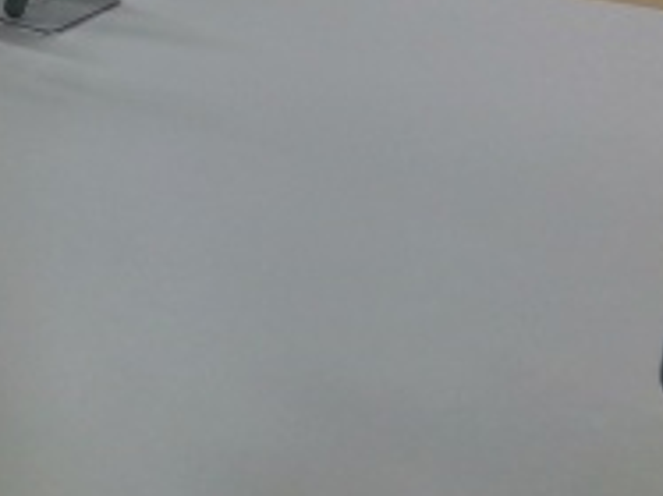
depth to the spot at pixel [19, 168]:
29 cm.
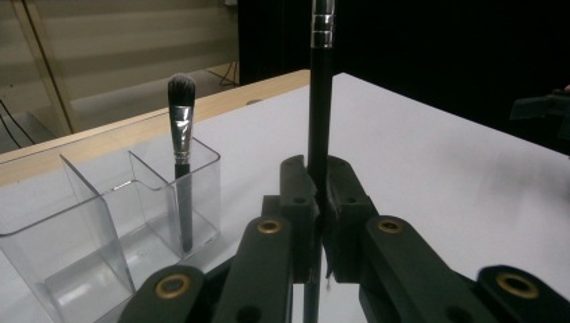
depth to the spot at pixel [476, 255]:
28 cm.
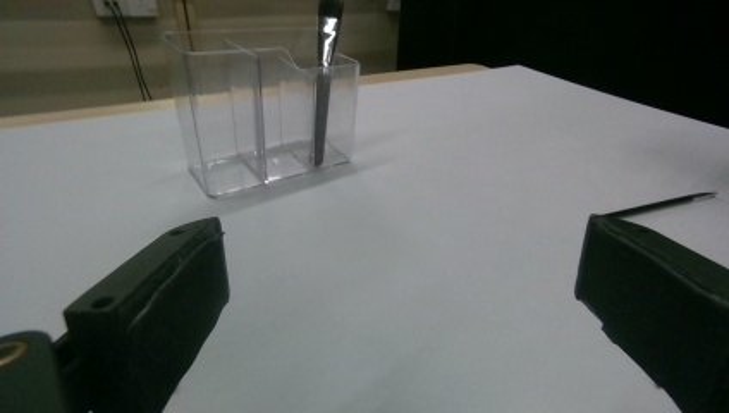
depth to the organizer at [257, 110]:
25 cm.
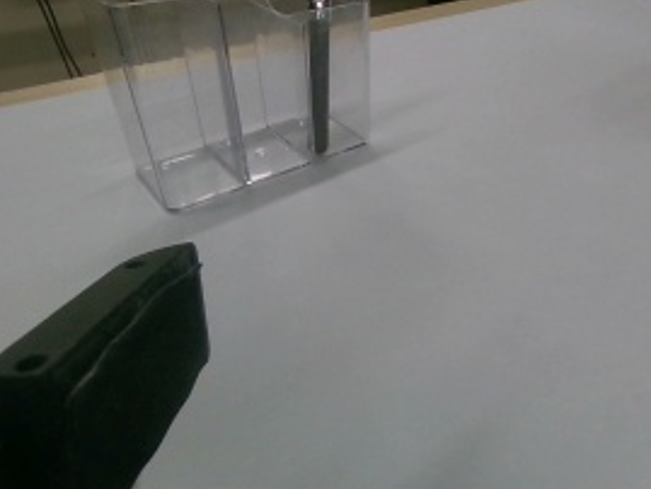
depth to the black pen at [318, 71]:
28 cm.
